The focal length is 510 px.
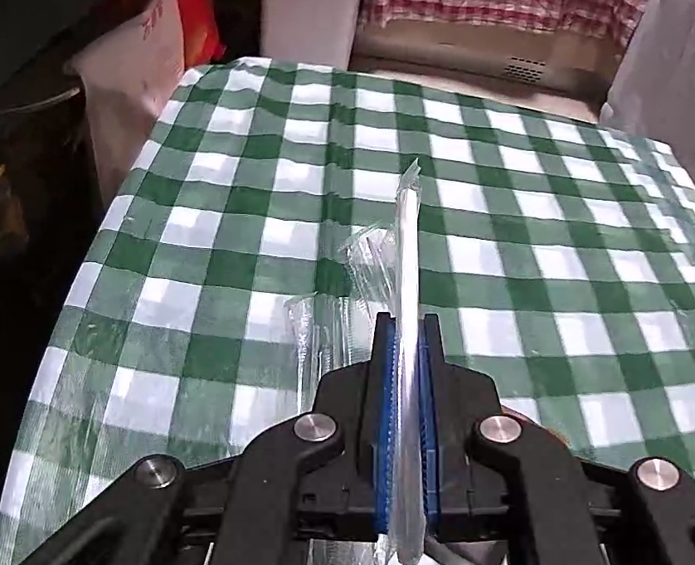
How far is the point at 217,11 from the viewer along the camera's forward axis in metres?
0.88

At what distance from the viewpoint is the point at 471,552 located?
191mm

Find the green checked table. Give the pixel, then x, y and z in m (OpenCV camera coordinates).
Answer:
(574, 224), at (0.165, -0.039, 0.344)

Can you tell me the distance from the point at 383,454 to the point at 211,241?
236 millimetres

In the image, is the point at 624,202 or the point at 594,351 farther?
the point at 624,202

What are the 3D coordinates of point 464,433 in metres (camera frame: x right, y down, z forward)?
(0.018, 0.025, 0.079)

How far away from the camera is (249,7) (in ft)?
2.97

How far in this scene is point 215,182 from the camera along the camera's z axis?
1.068ft

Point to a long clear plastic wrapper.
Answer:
[408,241]

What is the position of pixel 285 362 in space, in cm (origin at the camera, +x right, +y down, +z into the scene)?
(-3.0, 3.9, 24.7)

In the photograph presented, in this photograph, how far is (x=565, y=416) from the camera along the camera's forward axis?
0.24 metres

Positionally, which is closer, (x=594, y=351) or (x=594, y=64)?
(x=594, y=351)

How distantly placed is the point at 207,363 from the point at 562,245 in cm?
24.0

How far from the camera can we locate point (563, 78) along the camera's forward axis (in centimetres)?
114.9

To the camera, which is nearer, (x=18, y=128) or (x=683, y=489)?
(x=683, y=489)

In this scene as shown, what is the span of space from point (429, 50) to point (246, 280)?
1008 mm

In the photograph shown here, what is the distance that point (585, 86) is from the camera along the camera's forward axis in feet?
3.78

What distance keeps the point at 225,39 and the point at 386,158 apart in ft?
2.38

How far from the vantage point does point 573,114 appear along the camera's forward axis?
3.692 feet
